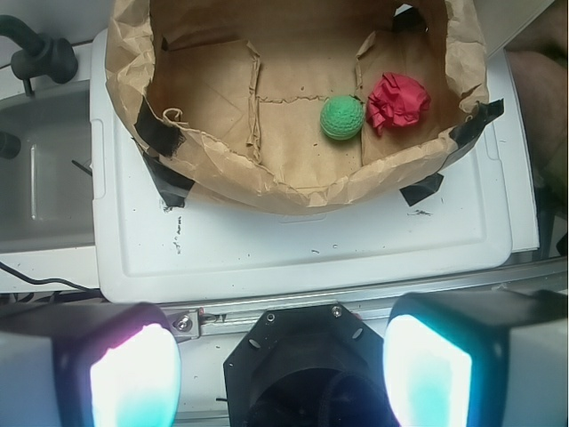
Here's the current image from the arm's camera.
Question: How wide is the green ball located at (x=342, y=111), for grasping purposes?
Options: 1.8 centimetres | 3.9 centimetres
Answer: 3.9 centimetres

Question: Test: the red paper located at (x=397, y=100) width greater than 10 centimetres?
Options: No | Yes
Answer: No

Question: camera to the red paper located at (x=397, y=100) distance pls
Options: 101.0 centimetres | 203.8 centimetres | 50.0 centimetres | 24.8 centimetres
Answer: 24.8 centimetres

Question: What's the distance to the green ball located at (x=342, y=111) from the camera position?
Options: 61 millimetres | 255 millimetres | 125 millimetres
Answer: 255 millimetres

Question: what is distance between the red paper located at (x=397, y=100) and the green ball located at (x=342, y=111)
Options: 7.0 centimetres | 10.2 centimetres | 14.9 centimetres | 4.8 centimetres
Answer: 4.8 centimetres

